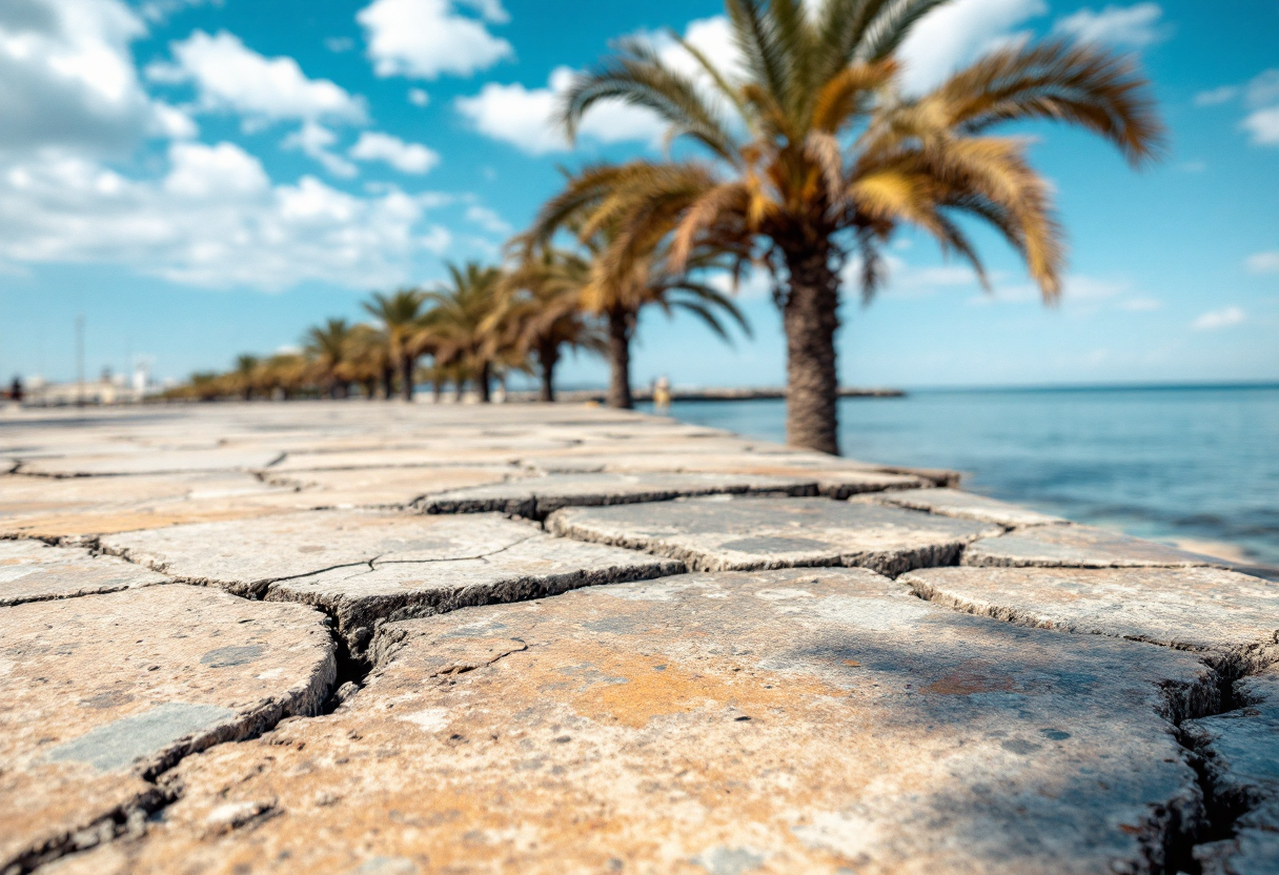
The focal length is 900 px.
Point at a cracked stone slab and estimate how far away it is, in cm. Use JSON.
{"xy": [308, 545], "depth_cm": 193.1}
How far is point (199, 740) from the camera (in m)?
1.100
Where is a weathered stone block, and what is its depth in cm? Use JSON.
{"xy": [777, 532], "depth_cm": 211.6}
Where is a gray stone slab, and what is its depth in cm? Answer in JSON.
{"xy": [384, 562], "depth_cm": 178.9}
